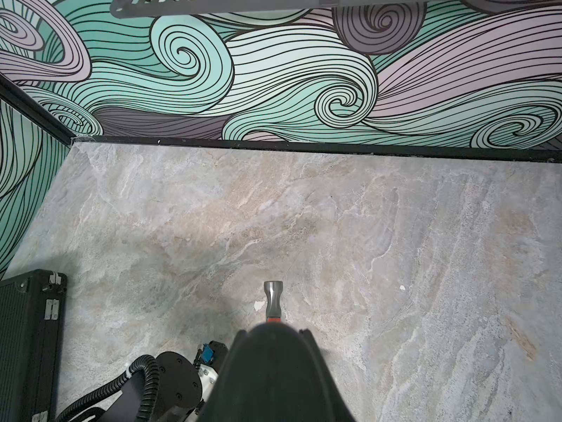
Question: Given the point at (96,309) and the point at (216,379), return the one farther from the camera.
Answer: The point at (96,309).

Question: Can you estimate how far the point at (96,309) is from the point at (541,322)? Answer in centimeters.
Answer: 75.5 centimetres.

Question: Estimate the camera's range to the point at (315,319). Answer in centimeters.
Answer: 40.4 centimetres.

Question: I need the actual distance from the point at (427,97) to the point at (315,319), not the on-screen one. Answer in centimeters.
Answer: 41.7 centimetres.

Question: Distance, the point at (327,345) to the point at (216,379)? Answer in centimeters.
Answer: 35.9 centimetres.

